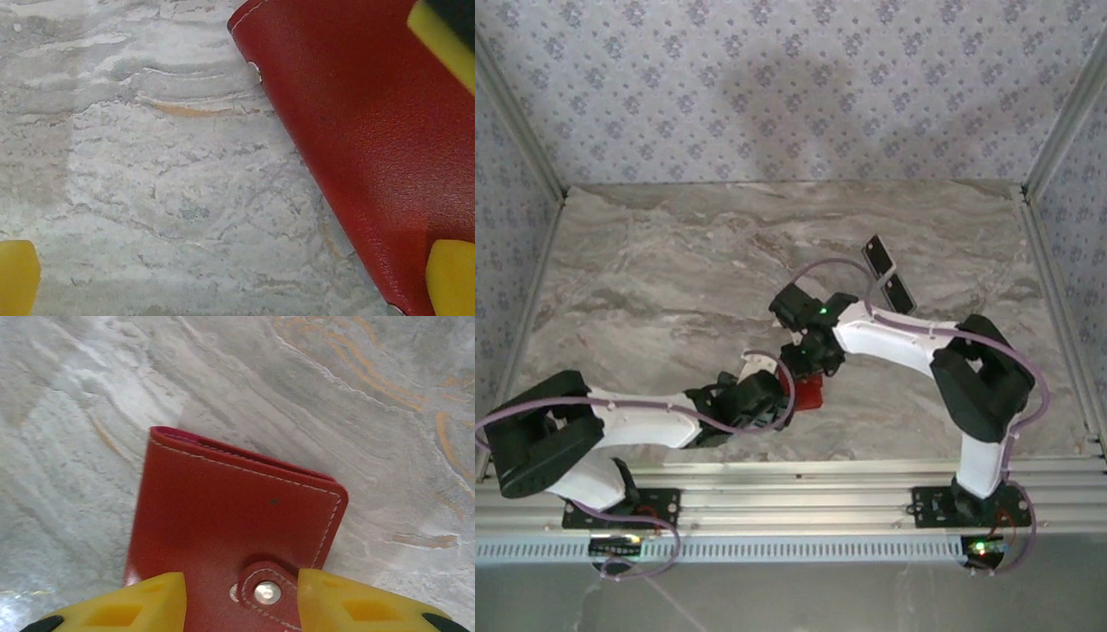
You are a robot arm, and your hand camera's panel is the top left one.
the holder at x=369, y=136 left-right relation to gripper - right
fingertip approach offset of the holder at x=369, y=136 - 17 millimetres
